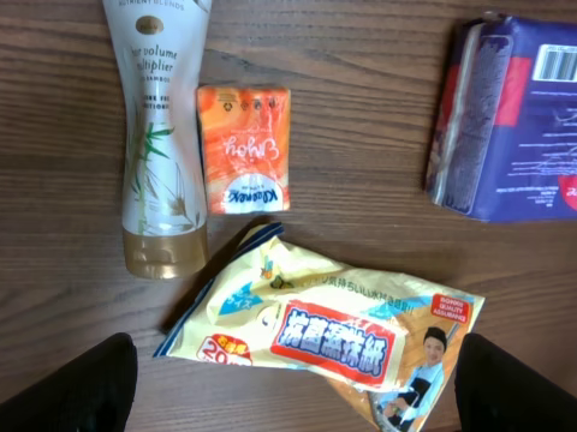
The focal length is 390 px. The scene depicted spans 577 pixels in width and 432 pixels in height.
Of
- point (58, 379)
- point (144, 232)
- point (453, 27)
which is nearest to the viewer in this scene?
point (58, 379)

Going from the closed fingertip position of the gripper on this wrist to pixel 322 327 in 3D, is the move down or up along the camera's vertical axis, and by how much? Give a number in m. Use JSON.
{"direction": "down", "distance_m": 0.045}

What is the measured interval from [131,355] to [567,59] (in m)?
0.262

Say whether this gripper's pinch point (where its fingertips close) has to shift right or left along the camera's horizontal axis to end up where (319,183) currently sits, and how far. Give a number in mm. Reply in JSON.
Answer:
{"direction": "right", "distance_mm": 22}

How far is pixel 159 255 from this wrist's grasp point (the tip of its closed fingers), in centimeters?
13.6

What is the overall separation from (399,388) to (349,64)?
22.2 cm

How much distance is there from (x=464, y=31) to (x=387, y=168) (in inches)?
3.87

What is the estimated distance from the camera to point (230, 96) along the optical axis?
214 mm

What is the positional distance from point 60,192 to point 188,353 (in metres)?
0.137

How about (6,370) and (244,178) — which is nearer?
(244,178)

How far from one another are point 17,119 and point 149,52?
0.101 m

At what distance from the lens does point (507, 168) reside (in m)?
0.239

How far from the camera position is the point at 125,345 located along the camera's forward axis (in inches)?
3.52

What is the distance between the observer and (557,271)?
36.6 centimetres

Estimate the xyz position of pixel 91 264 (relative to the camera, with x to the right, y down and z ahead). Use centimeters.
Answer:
(-13.2, 3.3, 26.1)

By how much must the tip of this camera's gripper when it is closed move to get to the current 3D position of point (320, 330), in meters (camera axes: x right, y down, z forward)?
(0.023, 0.047, 0.181)

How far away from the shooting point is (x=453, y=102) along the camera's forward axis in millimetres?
252

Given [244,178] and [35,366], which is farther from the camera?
[35,366]

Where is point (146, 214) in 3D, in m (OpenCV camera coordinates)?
(-0.073, -0.001, 0.202)

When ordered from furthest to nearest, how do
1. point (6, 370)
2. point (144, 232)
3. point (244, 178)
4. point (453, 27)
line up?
point (6, 370)
point (453, 27)
point (244, 178)
point (144, 232)

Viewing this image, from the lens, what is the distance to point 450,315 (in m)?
0.296

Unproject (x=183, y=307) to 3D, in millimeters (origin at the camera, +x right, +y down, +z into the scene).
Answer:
(-78, 68, 290)

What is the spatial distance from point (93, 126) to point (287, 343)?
0.612 feet

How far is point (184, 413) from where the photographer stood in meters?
0.331

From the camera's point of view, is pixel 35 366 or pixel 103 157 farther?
pixel 35 366

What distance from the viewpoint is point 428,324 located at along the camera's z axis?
293 millimetres

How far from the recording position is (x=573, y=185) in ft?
0.837
